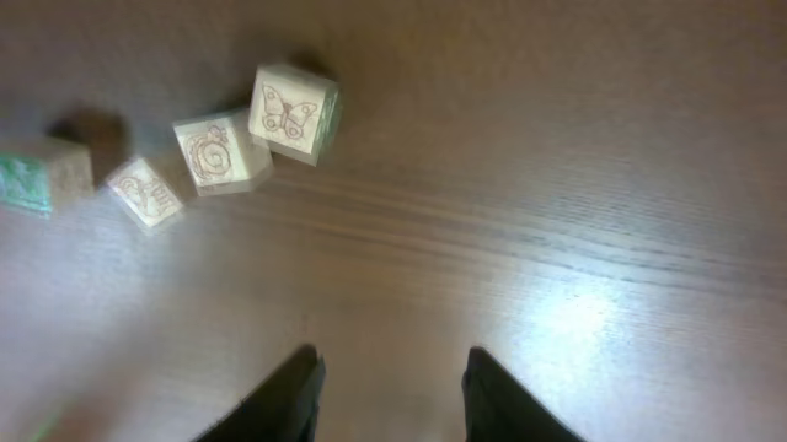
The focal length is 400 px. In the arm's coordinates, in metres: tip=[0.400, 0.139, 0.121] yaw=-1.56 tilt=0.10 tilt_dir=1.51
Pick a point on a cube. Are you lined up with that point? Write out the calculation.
Cube: pixel (44, 165)
Where the gripper would land: (415, 186)
Gap right in the image ≈ -0.187 m
Gap up in the image ≈ 0.013 m
Image right, in the arm's axes = (cos(yaw), sin(yaw)) = (cos(-1.56), sin(-1.56)) = (0.011, -1.000)
Image up, in the arm's axes = (-sin(yaw), cos(yaw)) = (1.000, 0.011)
Move = gap right · image right + gap up · image up = -0.187 · (0.011, -1.000) + 0.013 · (1.000, 0.011) = (0.011, 0.187) m
Target = tip + move = (0.400, 0.139) + (0.011, 0.187) = (0.411, 0.326) m
Length of the move = √(0.011² + 0.187²) = 0.187 m
Lined up (within 0.02 m)? 0.187 ≥ 0.02, so no
